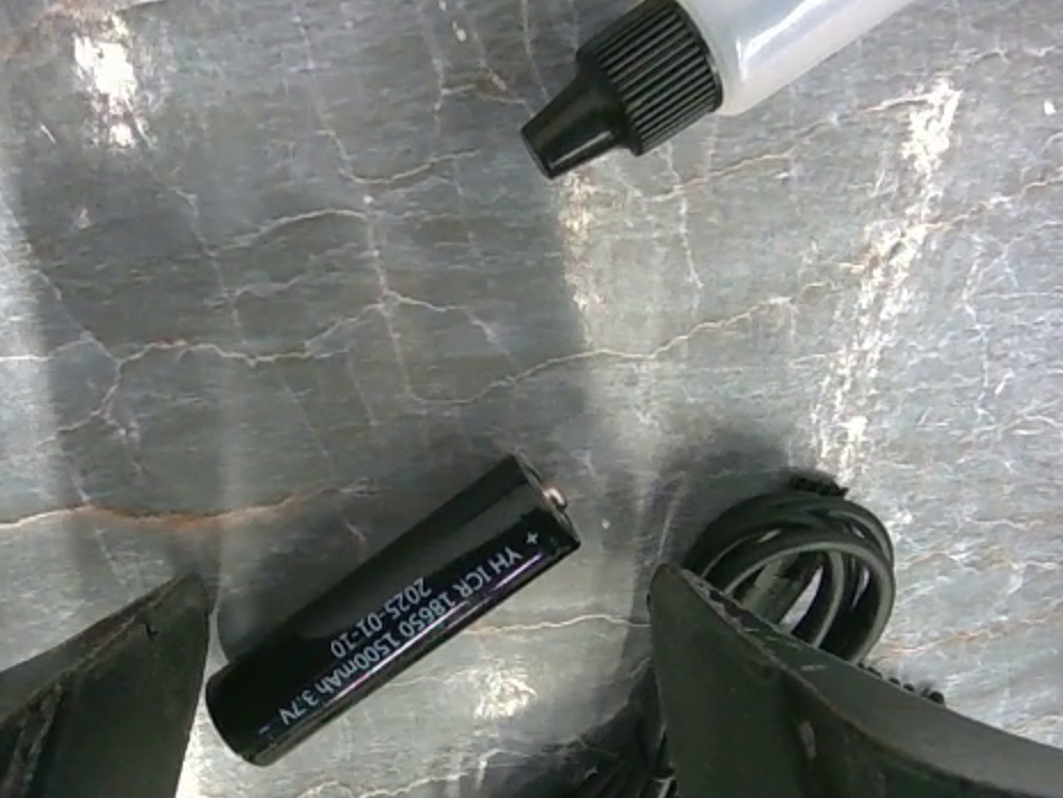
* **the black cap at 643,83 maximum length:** 1 inch
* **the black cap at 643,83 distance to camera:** 4 inches
